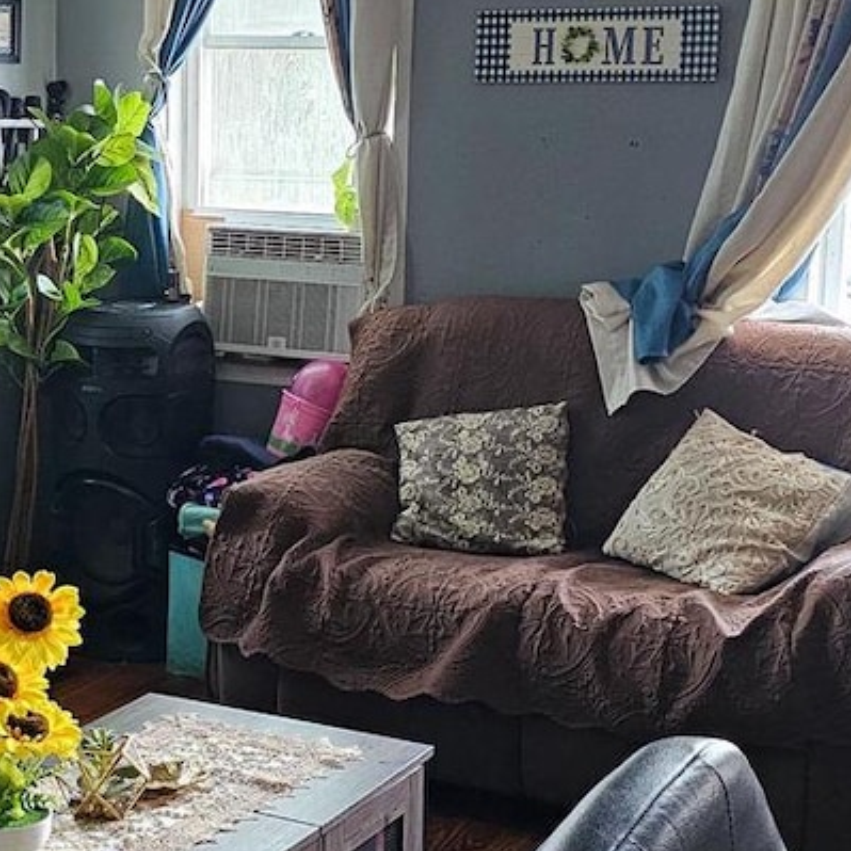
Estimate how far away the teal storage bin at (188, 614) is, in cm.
497.7
